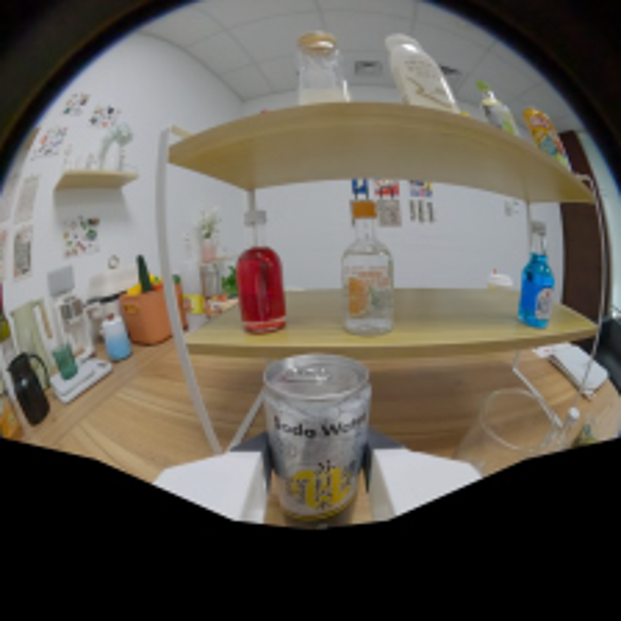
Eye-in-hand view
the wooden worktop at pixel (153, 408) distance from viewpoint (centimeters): 31.7
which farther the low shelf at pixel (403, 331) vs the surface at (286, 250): surface at (286, 250)
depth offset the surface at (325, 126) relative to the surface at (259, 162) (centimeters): -7.0
